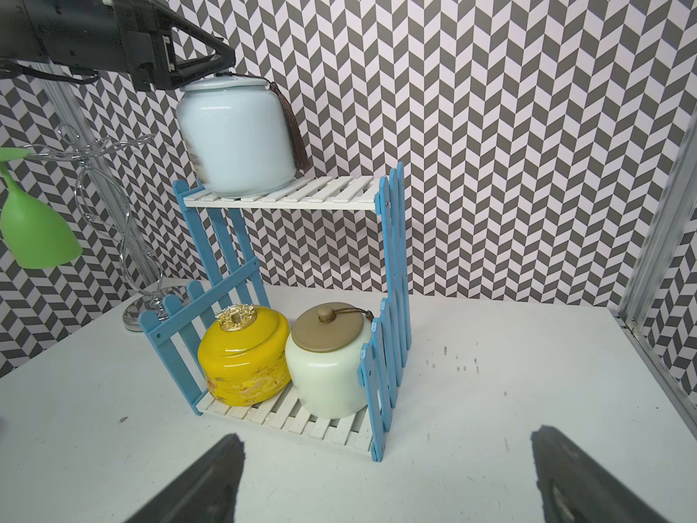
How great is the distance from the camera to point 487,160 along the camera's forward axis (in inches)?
19.75

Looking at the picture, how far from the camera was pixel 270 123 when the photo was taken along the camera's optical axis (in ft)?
1.18

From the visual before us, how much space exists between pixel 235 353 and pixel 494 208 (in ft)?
1.61

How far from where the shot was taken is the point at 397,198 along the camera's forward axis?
37.1 centimetres

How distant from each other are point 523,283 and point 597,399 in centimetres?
23.5

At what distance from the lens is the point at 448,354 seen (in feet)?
1.60

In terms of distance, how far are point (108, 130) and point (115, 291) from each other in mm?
382

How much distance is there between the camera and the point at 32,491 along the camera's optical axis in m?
0.37

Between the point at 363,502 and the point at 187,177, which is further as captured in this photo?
the point at 187,177

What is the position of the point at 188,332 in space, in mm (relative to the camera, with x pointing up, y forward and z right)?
(-98, 439, -232)

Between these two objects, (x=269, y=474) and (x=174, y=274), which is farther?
(x=174, y=274)

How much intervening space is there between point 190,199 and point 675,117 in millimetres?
698

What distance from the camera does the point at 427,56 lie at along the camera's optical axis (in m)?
0.46

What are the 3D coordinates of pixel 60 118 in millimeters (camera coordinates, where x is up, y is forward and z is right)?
(294, 709, -639)

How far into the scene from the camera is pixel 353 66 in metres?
0.50

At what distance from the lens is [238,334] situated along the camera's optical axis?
404 millimetres

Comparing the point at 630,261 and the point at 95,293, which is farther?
the point at 95,293

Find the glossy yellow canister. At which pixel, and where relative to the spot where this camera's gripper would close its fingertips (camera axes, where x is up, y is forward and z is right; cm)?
(243, 358), offset (-6.7, 30.2, -14.9)
